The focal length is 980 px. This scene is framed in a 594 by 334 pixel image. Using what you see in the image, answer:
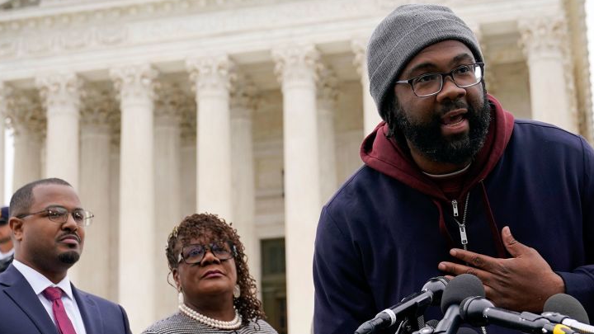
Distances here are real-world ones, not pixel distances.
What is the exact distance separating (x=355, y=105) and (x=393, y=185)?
3514 cm

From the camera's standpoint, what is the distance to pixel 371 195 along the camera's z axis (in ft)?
11.8

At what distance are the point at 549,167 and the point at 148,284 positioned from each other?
30.6 m

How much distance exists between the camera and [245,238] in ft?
115

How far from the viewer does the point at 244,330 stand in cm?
675

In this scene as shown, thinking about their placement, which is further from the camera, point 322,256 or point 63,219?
point 63,219

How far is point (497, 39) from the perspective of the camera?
3343 cm

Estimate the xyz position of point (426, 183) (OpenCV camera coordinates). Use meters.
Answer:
(0.46, 0.06, 3.46)

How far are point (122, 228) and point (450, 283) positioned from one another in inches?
1248

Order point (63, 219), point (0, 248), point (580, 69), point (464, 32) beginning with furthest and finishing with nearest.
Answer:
point (580, 69) → point (0, 248) → point (63, 219) → point (464, 32)

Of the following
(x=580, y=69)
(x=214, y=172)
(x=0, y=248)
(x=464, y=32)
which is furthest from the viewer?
(x=580, y=69)

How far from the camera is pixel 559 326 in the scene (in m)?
2.48

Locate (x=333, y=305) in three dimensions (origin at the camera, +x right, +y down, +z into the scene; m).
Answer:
(0.14, 0.51, 3.65)

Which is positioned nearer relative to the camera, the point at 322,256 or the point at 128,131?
the point at 322,256

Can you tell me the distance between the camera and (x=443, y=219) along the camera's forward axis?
11.1ft

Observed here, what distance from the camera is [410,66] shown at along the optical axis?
3.33 m

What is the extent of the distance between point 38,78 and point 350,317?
34.0 meters

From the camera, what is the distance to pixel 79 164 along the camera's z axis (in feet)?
127

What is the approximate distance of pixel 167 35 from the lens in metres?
35.1

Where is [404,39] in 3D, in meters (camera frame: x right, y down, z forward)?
(0.37, -0.43, 3.32)

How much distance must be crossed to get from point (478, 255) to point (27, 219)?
162 inches

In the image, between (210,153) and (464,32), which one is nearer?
(464,32)

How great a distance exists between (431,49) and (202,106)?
30895mm
